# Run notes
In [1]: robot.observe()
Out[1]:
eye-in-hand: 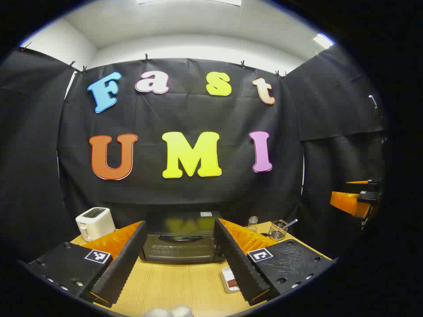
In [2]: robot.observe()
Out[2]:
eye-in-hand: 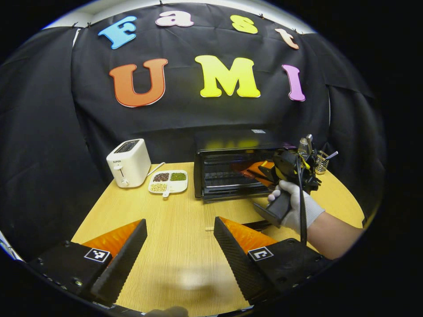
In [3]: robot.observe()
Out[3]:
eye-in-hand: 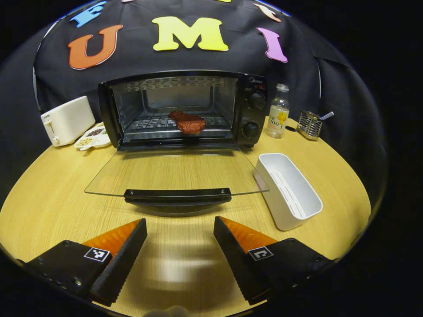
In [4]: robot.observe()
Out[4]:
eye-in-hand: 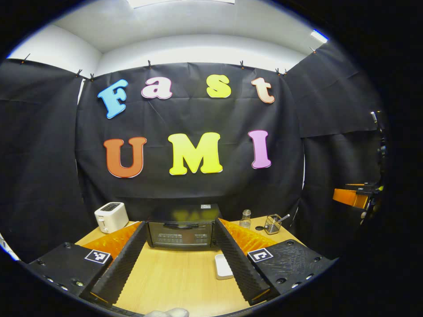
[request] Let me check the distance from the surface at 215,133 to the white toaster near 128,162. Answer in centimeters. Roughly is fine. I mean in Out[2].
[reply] Taking depth into account, the surface at 215,133 and the white toaster near 128,162 are 34 centimeters apart.
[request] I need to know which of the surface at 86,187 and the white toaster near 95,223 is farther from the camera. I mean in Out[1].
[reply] Looking at the surface at 86,187 and the white toaster near 95,223, the one further back is the surface at 86,187.
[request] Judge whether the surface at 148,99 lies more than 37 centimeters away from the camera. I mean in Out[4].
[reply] Yes.
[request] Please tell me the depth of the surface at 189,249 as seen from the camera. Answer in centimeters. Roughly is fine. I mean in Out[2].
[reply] The estimated depth of the surface at 189,249 from the camera is 28 centimeters.
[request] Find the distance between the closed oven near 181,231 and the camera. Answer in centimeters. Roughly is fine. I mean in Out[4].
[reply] The closed oven near 181,231 lies at roughly 49 centimeters from the camera.
